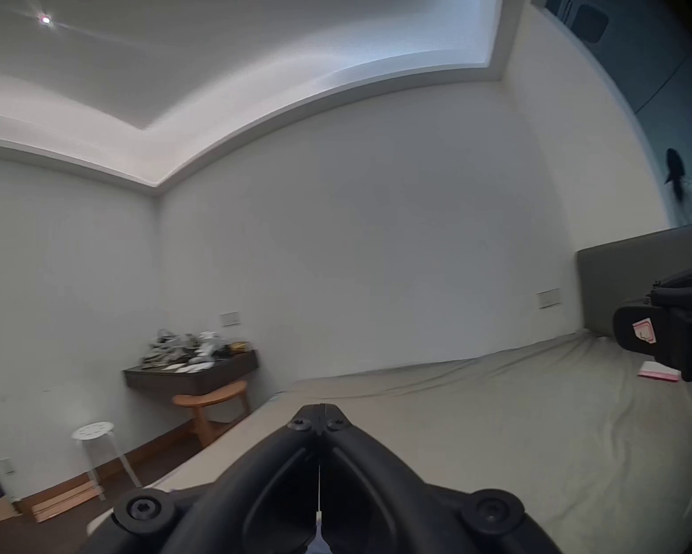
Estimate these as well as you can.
Input: Is the spot at pixel <393, 339> more remote from the camera than the spot at pixel <201, 232>?
Output: no
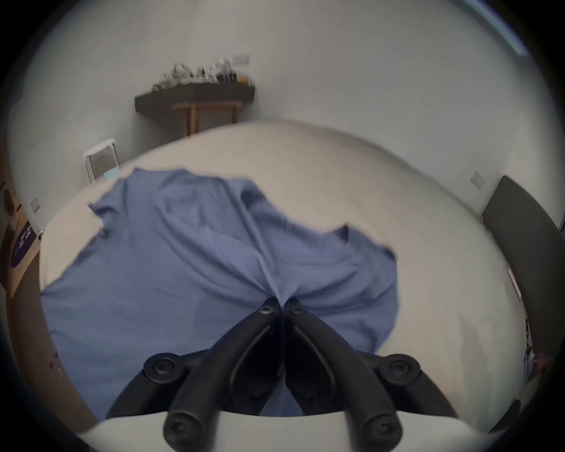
Input: Is the spot at pixel <326, 156> more remote from the camera than the spot at pixel <246, 209>?
Output: yes
